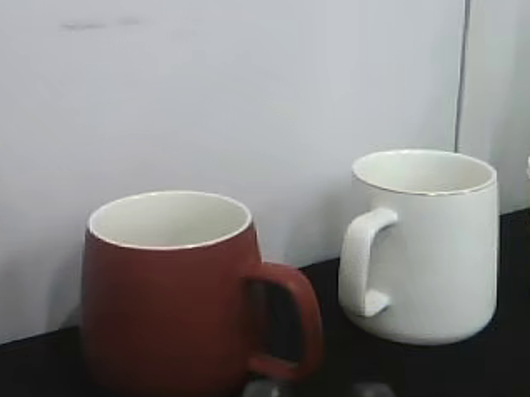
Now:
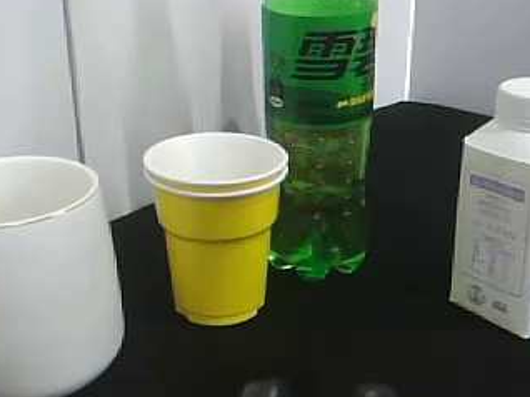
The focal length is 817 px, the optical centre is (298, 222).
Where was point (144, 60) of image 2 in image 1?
[516, 86]
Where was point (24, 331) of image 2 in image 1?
[429, 281]
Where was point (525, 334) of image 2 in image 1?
out of view
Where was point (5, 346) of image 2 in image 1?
[414, 290]
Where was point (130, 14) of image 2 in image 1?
[513, 45]
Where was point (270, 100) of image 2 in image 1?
out of view
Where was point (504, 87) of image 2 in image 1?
out of view
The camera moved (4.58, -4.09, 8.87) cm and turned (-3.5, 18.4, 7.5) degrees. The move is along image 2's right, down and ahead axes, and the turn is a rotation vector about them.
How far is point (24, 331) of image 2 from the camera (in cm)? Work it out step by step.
Same point in image 1: (429, 281)
Lens distortion: small
With the camera's turn undone = (429, 281) rotated by (3.5, -18.4, -7.5) degrees = (168, 230)
Parallax in x = 168 − 24 = 144 px
Pixels from centre = 168 − 298 = -130 px
Depth = (focal length × move right − pixels from centre × move ahead) / parallax = (817 × 4.58 − (-130) × 8.87) / 144 = (3741.86 − (-1153.1)) / 144 = 4894.96 / 144 = 34.0 cm
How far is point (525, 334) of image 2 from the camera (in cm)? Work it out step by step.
Same point in image 1: out of view, so can't triangulate
Depth by eye ≈ 41.2 cm
